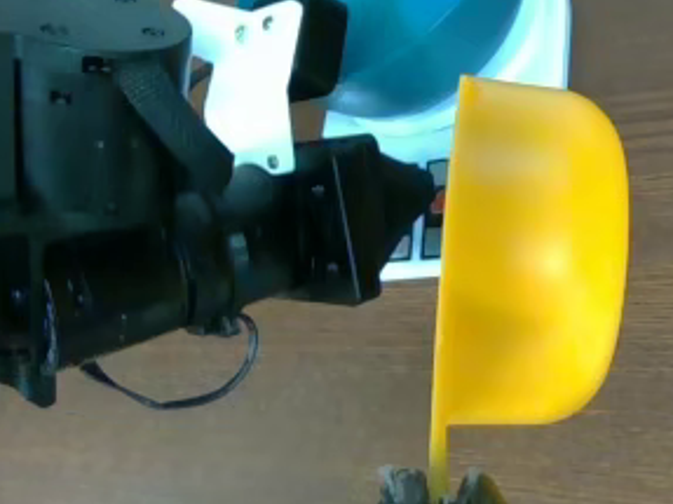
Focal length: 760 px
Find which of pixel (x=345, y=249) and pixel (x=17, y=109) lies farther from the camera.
Pixel (x=345, y=249).
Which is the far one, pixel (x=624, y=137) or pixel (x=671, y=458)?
Pixel (x=624, y=137).
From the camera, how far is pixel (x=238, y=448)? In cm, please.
44.6 cm.
